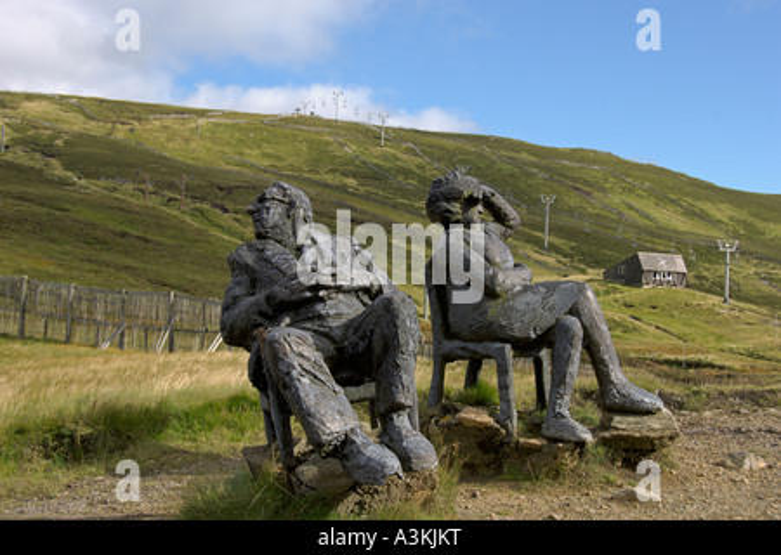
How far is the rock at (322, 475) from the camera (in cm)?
351.8
